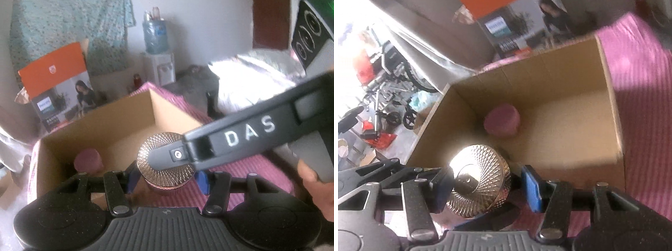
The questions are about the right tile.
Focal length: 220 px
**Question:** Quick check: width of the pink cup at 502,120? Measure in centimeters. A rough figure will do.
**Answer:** about 7 centimeters

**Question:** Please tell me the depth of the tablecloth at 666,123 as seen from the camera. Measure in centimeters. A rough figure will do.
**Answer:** about 24 centimeters

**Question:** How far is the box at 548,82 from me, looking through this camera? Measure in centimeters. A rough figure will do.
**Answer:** about 37 centimeters

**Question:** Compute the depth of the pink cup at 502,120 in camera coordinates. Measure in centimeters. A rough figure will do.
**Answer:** about 41 centimeters

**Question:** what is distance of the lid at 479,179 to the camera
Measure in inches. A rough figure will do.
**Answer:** about 5 inches

